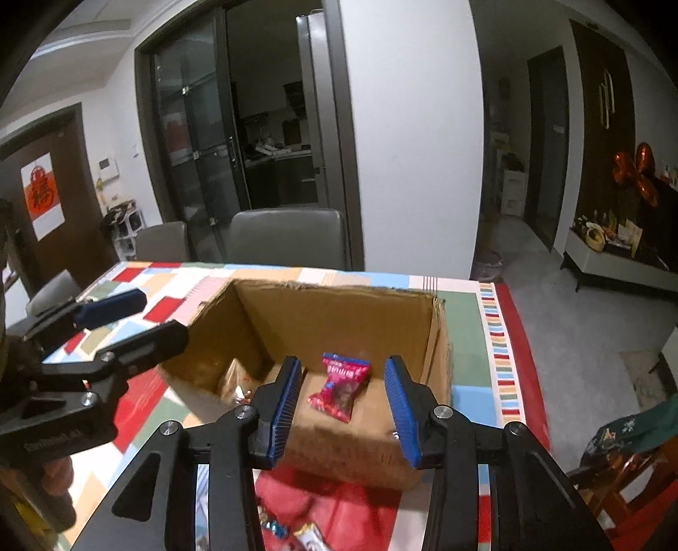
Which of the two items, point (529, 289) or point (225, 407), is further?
point (529, 289)

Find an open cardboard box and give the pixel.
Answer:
[437,335]

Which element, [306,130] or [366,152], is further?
[306,130]

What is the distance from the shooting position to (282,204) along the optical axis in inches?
137.30

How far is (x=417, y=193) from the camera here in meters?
1.16

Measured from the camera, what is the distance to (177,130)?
131.7cm

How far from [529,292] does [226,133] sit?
2291 mm

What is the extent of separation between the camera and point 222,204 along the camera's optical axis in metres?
1.61

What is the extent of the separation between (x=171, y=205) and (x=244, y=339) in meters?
2.00

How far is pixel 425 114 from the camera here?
3.013 ft

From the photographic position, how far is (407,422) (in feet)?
0.25

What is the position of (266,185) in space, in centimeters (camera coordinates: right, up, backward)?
(-103.9, 144.3, -324.4)

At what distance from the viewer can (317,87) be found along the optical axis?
1.13 meters

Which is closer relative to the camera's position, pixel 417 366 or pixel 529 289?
pixel 417 366

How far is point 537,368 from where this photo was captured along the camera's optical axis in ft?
3.42

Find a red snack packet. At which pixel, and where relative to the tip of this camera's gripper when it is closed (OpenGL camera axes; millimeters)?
(340, 385), offset (-4, -73, -167)

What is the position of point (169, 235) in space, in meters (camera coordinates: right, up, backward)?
(-0.623, 0.203, -0.774)

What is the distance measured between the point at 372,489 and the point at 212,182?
1864mm

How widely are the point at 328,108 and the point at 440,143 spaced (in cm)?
61.7
